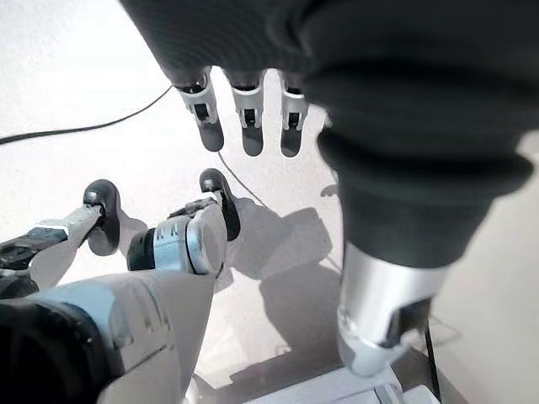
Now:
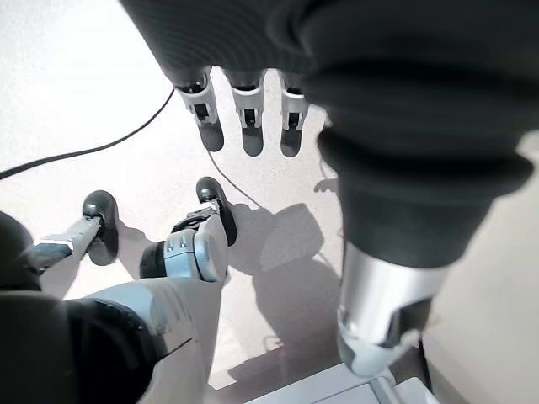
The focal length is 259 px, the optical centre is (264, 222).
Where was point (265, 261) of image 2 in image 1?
[269, 258]
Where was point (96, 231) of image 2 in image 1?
[96, 219]
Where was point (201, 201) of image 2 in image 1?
[203, 192]
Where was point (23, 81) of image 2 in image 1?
[30, 67]
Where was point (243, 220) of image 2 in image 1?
[247, 215]
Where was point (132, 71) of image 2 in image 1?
[138, 59]
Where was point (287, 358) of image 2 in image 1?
[289, 360]
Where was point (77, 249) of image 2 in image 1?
[74, 235]
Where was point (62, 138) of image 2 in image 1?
[67, 126]
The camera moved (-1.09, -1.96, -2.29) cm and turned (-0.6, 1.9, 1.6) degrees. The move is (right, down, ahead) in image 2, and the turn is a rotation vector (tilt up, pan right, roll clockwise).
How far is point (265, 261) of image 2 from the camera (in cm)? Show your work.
Match in image 1: (269, 258)
Lens distortion: small
Without the rotation = (269, 258) rotated by (0.6, -1.9, -1.6) degrees = (261, 255)
Disparity in y = 255 - 261 = -6 px, too small to triangulate
Estimated depth ~ 73.3 cm
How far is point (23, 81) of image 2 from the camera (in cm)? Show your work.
Match in image 1: (30, 67)
Lens distortion: too large to triangulate
Estimated depth ~ 58.3 cm
